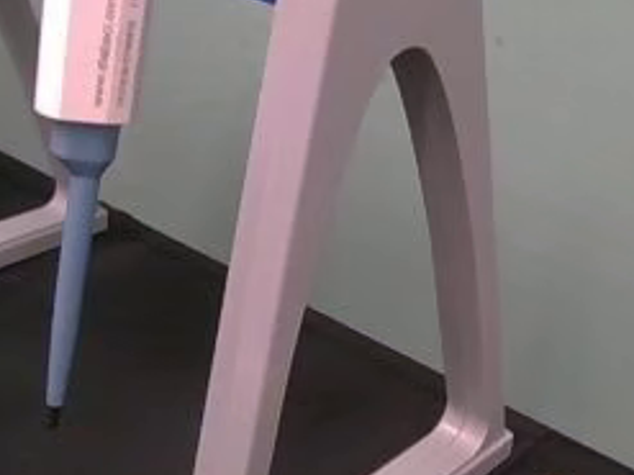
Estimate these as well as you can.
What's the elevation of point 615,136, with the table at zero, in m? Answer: It's 0.020 m up.
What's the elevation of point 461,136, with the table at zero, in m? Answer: Its height is 0.157 m.
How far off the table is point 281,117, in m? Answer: Its height is 0.178 m.
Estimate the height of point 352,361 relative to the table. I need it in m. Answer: Its height is 0.000 m.
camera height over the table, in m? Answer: It's 0.279 m up.
